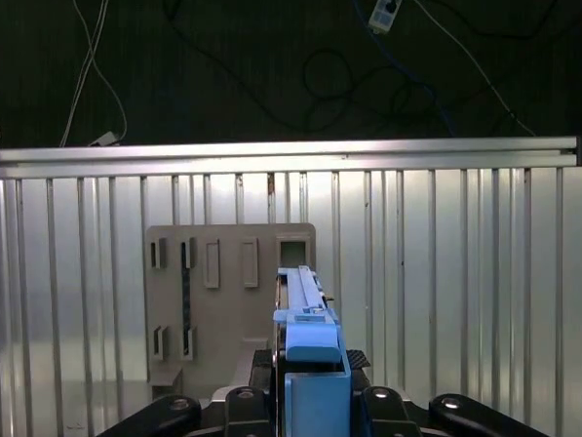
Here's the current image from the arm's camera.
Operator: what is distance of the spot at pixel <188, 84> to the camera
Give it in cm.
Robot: 130.6 centimeters.
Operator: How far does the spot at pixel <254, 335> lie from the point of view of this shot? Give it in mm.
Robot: 475 millimeters.
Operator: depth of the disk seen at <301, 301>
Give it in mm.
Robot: 174 millimeters.
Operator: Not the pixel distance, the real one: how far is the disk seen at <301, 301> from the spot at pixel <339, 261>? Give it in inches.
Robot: 12.4 inches.
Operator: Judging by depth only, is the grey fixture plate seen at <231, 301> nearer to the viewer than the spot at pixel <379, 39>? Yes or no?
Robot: Yes.
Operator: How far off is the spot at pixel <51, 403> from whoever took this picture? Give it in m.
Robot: 0.482 meters.
